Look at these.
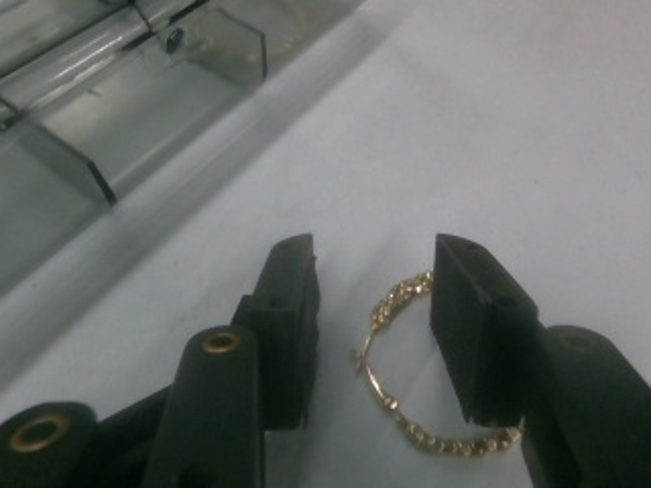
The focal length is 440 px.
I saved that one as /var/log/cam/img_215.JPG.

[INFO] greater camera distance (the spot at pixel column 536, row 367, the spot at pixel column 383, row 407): spot at pixel column 383, row 407
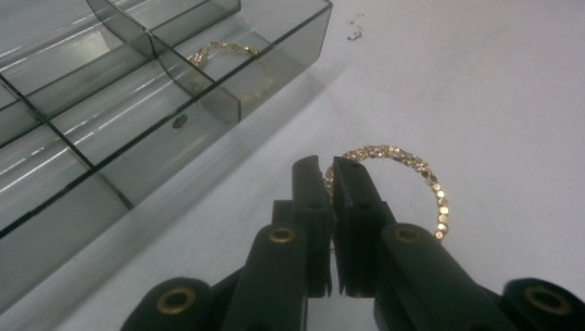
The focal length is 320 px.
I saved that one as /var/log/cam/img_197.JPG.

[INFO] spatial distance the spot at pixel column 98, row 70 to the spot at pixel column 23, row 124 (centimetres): 3.8
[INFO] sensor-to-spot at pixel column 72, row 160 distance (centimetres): 14.3
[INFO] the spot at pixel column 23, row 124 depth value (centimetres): 13.5
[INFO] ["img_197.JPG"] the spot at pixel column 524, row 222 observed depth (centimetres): 15.5
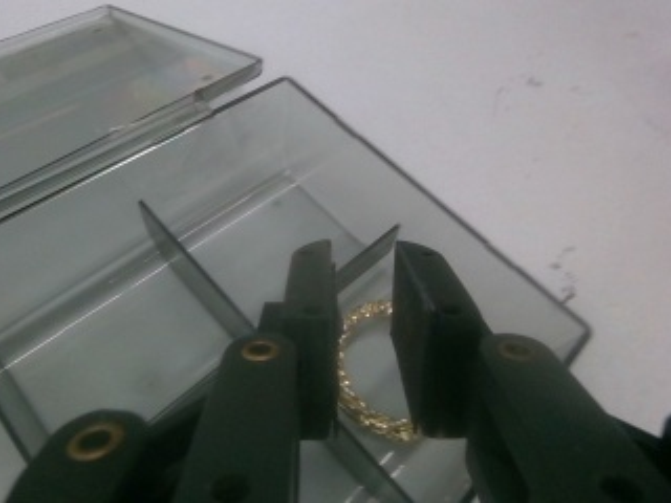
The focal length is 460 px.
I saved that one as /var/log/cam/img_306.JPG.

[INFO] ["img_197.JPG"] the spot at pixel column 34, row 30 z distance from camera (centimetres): 17.6
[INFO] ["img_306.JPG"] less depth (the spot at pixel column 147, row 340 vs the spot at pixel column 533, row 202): spot at pixel column 147, row 340
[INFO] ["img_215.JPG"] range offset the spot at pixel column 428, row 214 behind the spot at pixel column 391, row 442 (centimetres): 2.9
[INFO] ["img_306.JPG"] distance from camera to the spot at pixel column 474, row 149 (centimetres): 21.5
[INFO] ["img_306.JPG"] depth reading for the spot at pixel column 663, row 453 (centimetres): 5.9
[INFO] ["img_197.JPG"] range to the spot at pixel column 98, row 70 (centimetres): 14.8
